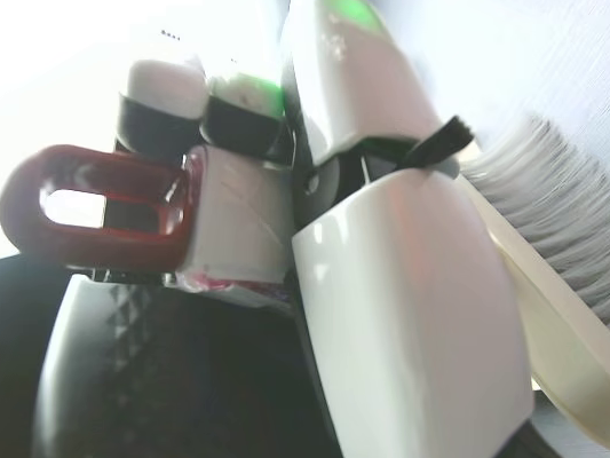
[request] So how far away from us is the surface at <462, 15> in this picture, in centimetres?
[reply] 27.0 centimetres
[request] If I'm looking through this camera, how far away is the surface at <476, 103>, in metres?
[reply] 0.274 metres
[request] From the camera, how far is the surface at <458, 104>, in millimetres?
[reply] 294 millimetres
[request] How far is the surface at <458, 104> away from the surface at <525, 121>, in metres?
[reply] 0.068 metres
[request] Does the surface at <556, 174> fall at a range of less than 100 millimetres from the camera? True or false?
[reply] false
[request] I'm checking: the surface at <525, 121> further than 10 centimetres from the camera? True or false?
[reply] true
